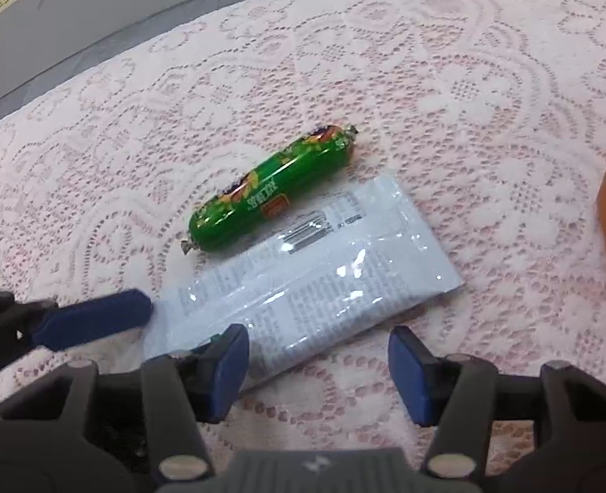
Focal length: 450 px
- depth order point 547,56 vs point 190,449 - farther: point 547,56
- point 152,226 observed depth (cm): 23.7
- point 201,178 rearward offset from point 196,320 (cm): 5.3
